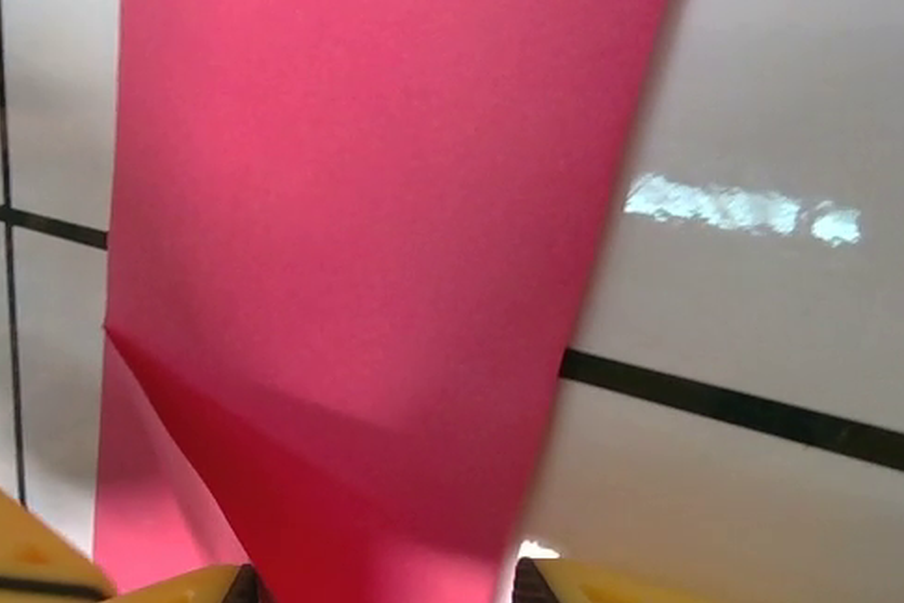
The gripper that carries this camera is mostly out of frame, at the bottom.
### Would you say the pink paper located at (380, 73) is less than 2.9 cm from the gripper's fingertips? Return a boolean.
false

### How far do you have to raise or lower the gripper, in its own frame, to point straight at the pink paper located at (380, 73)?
5.9 cm up

